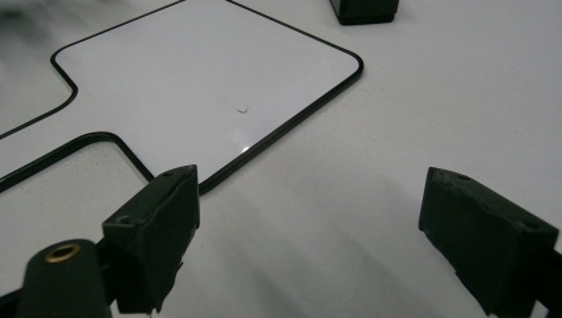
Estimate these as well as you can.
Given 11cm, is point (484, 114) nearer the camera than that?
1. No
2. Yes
1.

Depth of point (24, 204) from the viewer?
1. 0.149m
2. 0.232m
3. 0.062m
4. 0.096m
1.

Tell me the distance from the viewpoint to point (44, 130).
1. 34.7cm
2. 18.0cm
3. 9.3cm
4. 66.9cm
2.

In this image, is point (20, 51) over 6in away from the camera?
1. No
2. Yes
2.

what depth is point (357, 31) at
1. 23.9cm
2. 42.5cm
1.

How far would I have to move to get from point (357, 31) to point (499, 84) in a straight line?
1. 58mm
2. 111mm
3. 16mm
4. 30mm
2.

